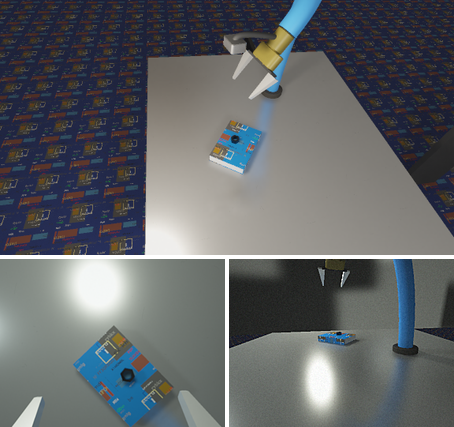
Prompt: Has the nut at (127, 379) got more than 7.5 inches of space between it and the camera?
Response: Yes

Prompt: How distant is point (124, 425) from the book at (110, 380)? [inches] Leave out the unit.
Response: 4.3

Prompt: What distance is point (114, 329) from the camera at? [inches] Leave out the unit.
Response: 14.5

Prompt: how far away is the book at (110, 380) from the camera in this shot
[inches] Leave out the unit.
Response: 14.3

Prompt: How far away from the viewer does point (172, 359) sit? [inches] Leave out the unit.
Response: 15.2

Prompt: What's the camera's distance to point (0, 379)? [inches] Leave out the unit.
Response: 15.9

